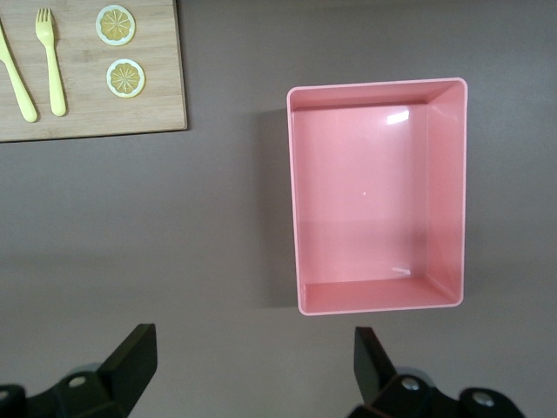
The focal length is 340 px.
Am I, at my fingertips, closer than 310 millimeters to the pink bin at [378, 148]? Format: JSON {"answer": false}
